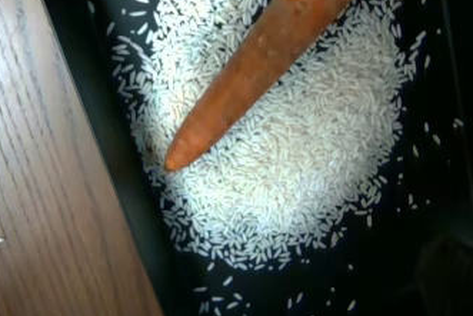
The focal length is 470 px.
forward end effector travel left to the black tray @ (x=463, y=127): 14.4 cm
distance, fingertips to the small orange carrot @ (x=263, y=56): 12.0 cm
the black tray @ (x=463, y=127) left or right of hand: right
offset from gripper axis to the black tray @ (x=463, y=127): 14.0 cm right and 5.0 cm down
